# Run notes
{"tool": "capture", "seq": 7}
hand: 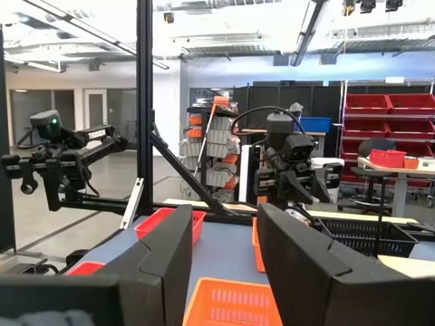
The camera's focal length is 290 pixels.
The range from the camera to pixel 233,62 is 4.6 meters.
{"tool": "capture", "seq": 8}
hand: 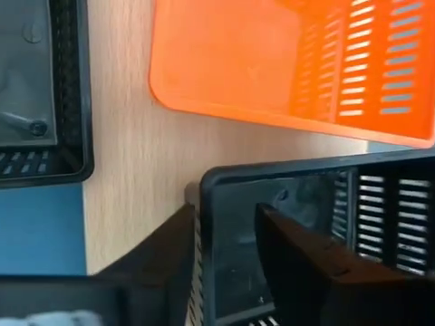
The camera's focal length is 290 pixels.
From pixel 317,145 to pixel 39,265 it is 0.2 meters.
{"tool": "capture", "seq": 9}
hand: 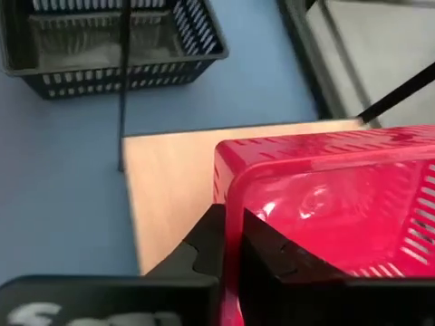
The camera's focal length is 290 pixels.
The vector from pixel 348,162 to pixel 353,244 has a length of 0.1 meters.
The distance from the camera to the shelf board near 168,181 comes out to 0.2 meters.
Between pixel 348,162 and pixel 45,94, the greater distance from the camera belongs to pixel 45,94.
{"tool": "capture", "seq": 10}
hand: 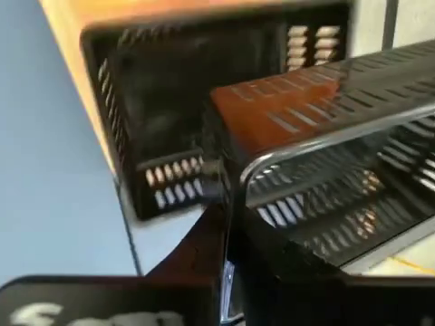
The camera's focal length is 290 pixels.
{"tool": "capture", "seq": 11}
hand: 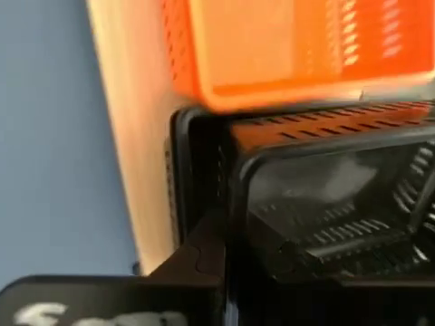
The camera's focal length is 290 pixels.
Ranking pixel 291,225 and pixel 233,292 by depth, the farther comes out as pixel 291,225.
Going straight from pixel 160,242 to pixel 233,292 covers 0.1 meters.
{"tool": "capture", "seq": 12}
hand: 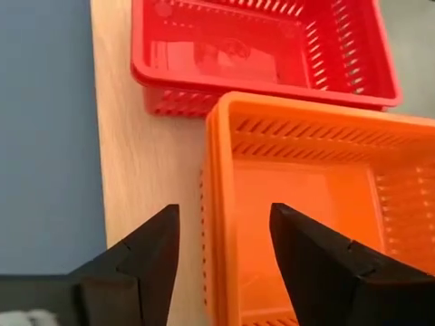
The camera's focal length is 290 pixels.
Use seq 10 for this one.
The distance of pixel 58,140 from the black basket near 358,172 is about 0.2 meters.
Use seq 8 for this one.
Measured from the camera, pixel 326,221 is 0.2 meters away.
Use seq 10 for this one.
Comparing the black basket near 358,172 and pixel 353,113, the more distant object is the black basket near 358,172.
